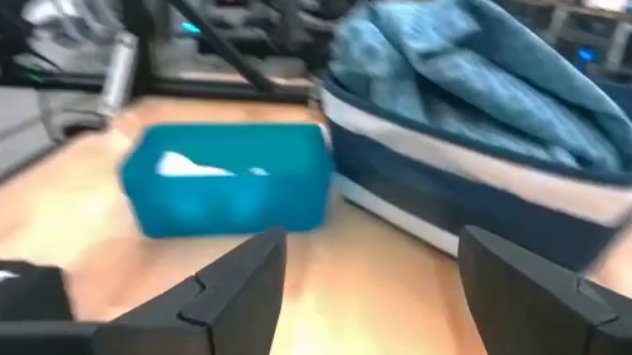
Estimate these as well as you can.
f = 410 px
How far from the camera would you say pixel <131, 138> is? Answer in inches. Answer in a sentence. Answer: In this image, the depth of pixel <131, 138> is roughly 22.9 in.
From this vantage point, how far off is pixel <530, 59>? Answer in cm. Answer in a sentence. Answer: Pixel <530, 59> lies at roughly 32.7 cm from the camera.
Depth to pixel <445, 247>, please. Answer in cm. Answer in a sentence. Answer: In camera coordinates, pixel <445, 247> has a depth of 35.4 cm.
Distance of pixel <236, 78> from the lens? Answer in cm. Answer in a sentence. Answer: The distance between the lens and pixel <236, 78> is 81.8 cm.
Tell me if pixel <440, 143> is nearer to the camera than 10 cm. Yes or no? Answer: no
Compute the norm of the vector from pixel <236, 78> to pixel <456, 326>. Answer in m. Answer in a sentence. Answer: The real-world distance between pixel <236, 78> and pixel <456, 326> is approximately 0.662 m.
